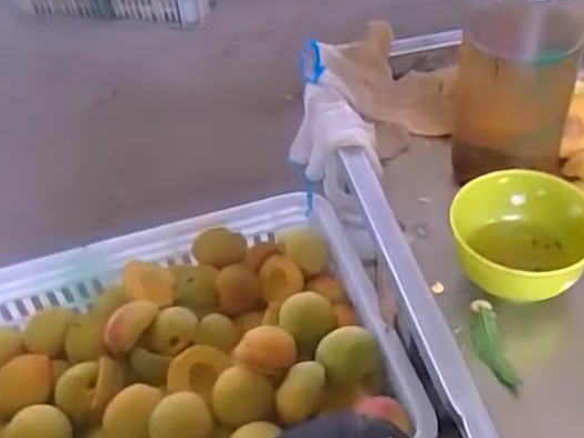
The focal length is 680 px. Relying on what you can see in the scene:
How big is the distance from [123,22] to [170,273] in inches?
45.10

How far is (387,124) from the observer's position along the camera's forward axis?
68.4 centimetres

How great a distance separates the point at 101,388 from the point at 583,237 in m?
0.473

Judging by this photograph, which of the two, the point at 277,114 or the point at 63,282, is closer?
the point at 63,282

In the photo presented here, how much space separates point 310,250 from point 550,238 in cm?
31.4

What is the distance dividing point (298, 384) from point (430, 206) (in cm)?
21.8

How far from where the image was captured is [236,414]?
0.669m

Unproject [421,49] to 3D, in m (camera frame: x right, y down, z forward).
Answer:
(0.136, -0.177, 0.705)

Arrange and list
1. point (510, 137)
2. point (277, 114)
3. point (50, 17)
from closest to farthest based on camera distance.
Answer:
1. point (510, 137)
2. point (277, 114)
3. point (50, 17)

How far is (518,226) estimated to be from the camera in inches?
21.67

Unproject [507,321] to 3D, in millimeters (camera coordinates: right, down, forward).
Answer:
(167, 79, 523)

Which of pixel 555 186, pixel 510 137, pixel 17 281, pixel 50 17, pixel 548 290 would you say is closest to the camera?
pixel 548 290

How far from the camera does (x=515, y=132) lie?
60.7 centimetres

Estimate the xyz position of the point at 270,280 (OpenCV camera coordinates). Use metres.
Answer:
(-0.024, 0.071, 0.797)

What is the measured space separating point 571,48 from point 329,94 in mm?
232

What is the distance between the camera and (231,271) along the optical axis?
0.784 m

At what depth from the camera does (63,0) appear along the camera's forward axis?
1722 millimetres

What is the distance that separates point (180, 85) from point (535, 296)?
49.54 inches

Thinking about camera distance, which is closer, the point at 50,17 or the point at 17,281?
the point at 17,281

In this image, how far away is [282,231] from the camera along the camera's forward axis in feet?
2.698

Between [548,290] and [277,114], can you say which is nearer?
[548,290]

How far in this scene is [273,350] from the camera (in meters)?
0.681

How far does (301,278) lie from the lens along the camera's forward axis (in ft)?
2.509
